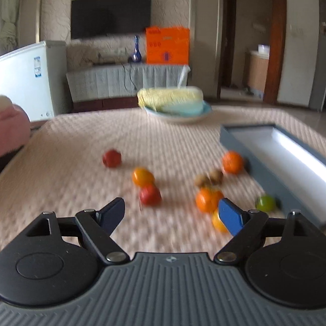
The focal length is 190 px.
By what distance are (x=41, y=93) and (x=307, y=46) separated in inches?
142.49

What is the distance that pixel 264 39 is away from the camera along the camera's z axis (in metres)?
2.790

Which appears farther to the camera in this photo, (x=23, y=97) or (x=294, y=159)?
(x=23, y=97)

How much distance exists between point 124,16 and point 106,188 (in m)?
2.093

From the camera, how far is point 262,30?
267.3 cm

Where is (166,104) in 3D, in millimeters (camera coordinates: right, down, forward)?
(10, -168, 525)

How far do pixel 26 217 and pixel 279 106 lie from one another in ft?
10.275

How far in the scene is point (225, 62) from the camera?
3.109m

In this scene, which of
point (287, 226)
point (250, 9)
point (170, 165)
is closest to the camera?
point (287, 226)

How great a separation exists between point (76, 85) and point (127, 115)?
4.814 ft

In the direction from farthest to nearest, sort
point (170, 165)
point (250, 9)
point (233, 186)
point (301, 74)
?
point (250, 9)
point (301, 74)
point (170, 165)
point (233, 186)

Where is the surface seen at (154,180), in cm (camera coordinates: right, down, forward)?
(-1.4, 2.8, 29.6)

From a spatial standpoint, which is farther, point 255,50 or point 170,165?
point 255,50

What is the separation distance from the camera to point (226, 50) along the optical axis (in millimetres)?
2976

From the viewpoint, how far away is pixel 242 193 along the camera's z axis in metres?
0.282

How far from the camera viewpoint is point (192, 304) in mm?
37

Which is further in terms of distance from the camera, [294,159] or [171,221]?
[294,159]

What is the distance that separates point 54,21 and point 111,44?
855 mm

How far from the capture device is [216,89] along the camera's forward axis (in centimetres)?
221.2

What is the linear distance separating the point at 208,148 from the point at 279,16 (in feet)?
9.302

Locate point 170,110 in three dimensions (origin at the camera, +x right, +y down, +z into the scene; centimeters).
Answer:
(2.0, -15.3, 53.7)

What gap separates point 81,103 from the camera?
1766mm

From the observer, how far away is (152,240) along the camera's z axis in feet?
0.710
